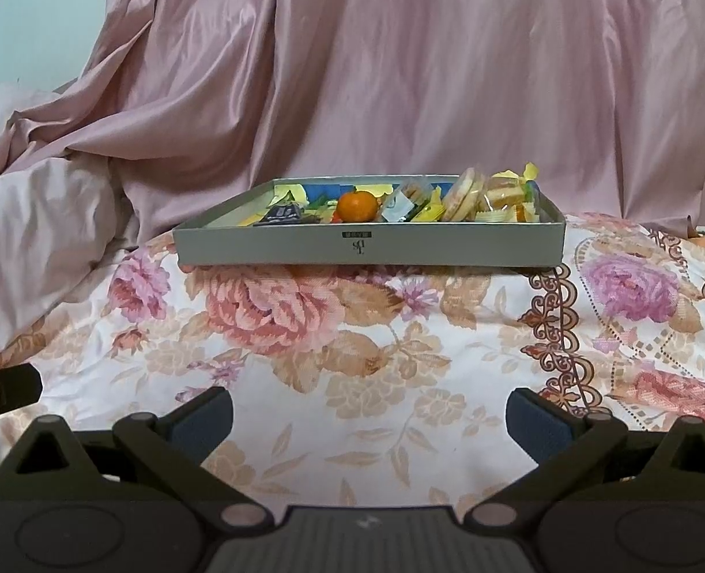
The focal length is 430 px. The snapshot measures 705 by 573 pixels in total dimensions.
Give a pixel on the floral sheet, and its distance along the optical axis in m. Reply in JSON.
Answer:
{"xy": [393, 349], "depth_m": 0.344}

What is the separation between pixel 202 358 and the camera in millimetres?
359

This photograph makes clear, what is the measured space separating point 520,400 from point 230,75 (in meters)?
0.582

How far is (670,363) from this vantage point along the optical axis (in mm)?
270

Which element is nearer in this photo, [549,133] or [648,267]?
[648,267]

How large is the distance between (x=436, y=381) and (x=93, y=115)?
657 mm

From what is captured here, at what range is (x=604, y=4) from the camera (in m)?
0.522

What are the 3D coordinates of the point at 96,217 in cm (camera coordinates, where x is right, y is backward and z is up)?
(-33.7, -48.5, 9.0)

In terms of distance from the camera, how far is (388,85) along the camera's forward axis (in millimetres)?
615

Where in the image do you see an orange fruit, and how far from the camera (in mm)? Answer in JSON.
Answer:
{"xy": [358, 206], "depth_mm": 376}

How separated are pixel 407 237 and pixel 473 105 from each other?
0.368 m

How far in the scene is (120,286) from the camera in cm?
43.2

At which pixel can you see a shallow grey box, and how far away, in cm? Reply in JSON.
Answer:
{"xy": [365, 247], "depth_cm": 33.8}

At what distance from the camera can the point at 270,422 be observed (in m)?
0.282

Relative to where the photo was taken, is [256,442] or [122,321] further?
[122,321]

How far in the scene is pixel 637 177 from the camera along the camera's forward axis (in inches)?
22.33

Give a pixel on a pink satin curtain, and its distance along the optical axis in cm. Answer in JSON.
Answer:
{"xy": [423, 48], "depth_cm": 56.5}

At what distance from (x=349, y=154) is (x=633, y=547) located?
67.0 cm

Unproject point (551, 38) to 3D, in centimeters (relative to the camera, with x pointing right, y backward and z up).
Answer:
(29.7, -51.7, 37.8)

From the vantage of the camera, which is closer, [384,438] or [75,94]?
[384,438]

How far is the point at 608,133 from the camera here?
1.968ft
